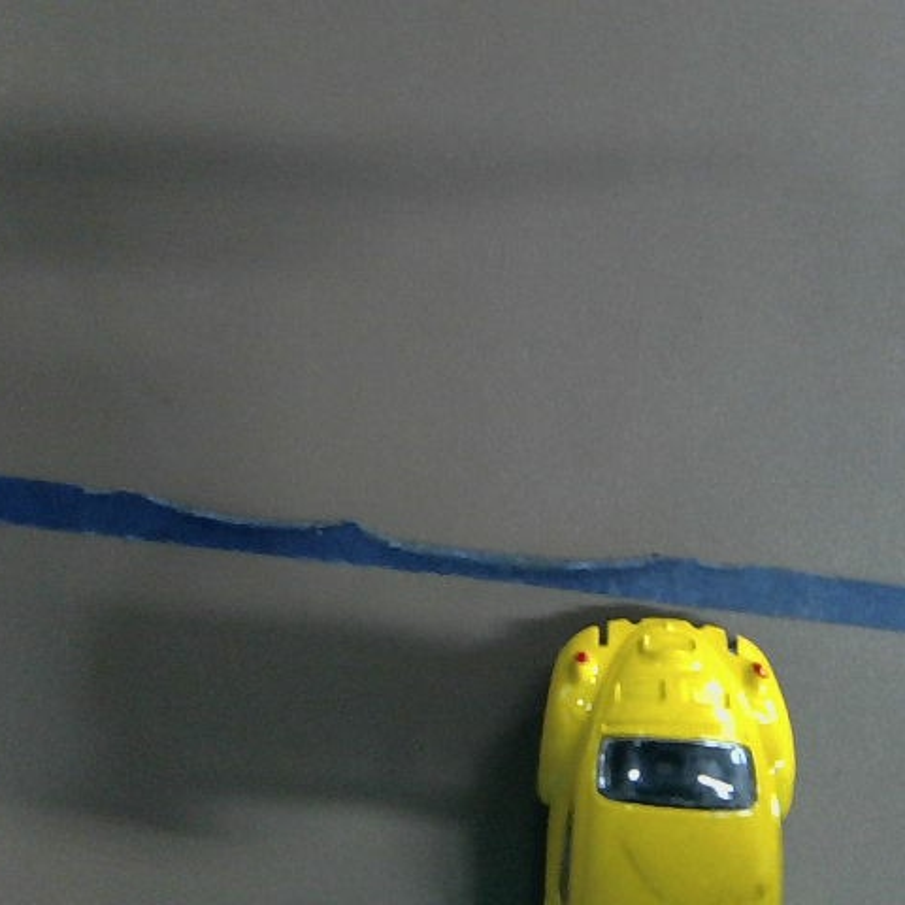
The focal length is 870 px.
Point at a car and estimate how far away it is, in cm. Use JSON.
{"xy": [666, 745], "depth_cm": 14.8}
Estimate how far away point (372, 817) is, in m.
0.18
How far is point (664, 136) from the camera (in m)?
0.18
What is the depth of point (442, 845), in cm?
18.3
